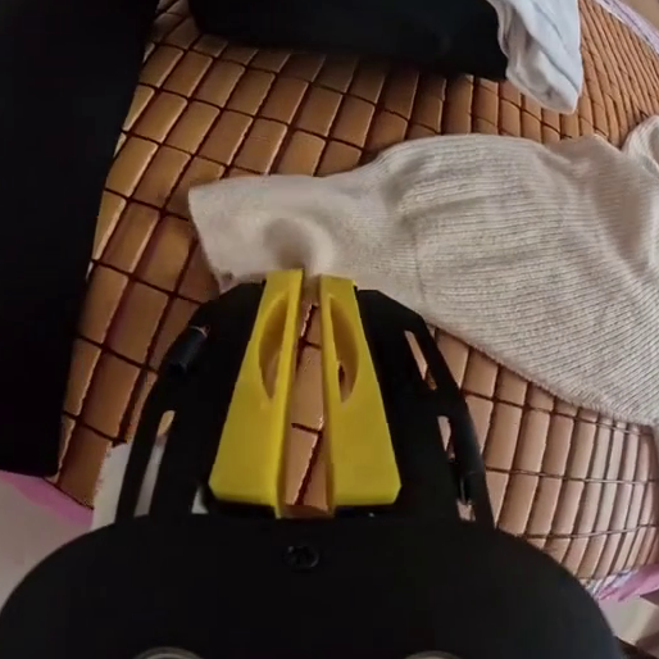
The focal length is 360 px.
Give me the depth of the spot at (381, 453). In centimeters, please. 7 cm
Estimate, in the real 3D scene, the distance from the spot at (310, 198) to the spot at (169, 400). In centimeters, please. 13 cm
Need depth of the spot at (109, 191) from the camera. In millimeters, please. 164 mm
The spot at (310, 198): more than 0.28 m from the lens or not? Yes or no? no
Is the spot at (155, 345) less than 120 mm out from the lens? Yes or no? no
